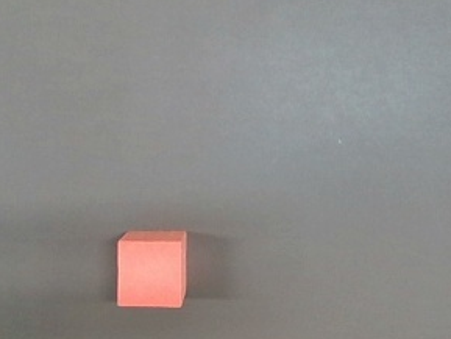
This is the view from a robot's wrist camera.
Q: Tell me the distance from the viewpoint to the orange block seen at (150, 256). Measure in inches.
A: 21.8 in
Q: check: width of the orange block seen at (150, 256) < 4 in? Answer yes or no.
A: Yes
